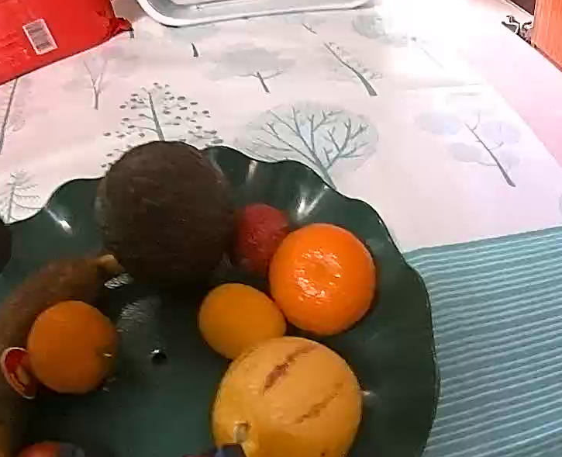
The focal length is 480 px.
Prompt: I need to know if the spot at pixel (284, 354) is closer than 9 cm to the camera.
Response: nope

